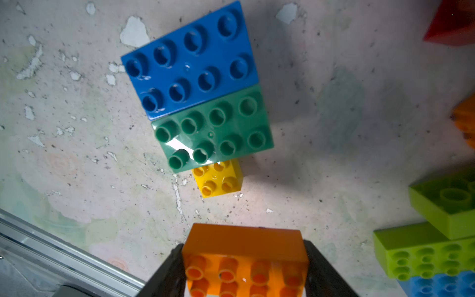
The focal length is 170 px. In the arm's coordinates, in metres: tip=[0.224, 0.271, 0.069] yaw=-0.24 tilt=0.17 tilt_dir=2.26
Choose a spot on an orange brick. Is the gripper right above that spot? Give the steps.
Orange brick: at (241, 239)
Going straight down, the gripper lands at: (240, 248)
Gap right in the picture ≈ 0.001 m
Gap up in the picture ≈ 0.012 m
Picture right, in the arm's axes = (cos(yaw), sin(yaw)) = (cos(-0.24), sin(-0.24)) = (0.971, -0.238)
Picture up, in the arm's axes = (-sin(yaw), cos(yaw)) = (0.238, 0.971)
Move = gap right × picture right + gap up × picture up = 0.001 × (0.971, -0.238) + 0.012 × (0.238, 0.971) = (0.004, 0.011) m
New position = tip + move = (0.224, 0.271) + (0.004, 0.011) = (0.228, 0.282) m
Length of the move = √(0.004² + 0.011²) = 0.012 m
Lined up (within 0.02 m)? 0.012 < 0.02, so yes
